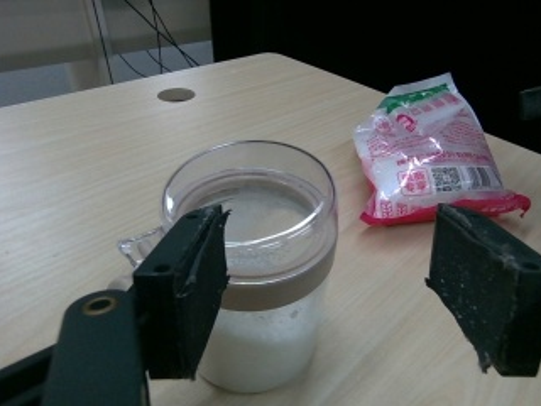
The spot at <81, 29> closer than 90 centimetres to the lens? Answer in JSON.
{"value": false}

